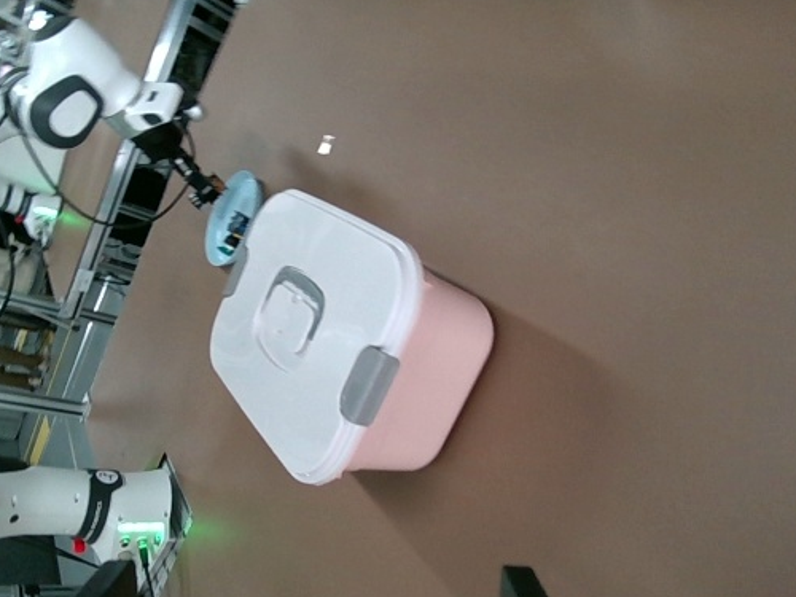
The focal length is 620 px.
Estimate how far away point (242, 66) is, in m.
1.336
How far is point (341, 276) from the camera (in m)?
0.585
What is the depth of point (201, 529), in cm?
100.4
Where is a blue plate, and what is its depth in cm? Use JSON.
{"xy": [231, 215], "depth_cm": 113.6}
